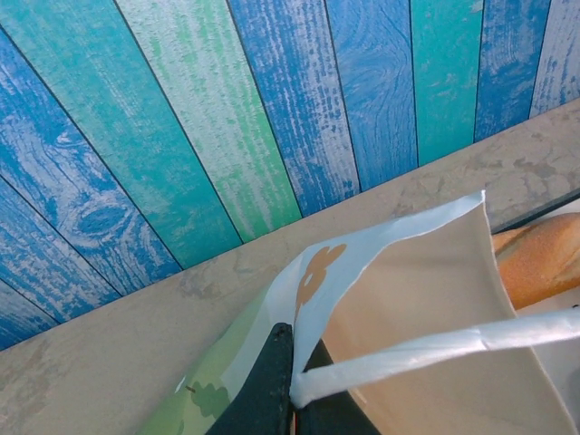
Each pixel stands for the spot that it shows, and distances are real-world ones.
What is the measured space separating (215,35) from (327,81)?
13.5cm

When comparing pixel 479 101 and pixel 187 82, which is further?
pixel 479 101

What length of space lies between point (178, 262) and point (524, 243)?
41.7cm

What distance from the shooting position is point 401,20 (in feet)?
1.293

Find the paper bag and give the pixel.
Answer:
(426,300)

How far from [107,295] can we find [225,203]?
8.61 inches

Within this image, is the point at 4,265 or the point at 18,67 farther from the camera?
the point at 4,265

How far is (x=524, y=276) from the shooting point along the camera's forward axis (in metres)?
0.303

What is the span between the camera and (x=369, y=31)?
39.2 cm

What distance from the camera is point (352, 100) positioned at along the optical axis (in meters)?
0.436

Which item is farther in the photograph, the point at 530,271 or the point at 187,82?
the point at 187,82

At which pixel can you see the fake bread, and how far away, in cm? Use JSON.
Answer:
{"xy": [539, 263], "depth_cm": 30.5}

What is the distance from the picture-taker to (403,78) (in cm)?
43.8

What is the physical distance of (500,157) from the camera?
0.479m

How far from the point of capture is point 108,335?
44.4cm

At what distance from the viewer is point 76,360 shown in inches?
16.94

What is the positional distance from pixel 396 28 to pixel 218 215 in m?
0.313

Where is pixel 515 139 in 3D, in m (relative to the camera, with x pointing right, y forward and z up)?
(0.316, 0.495, 0.111)

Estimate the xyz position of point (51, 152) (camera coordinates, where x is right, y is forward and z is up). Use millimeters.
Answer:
(-253, 368, 69)
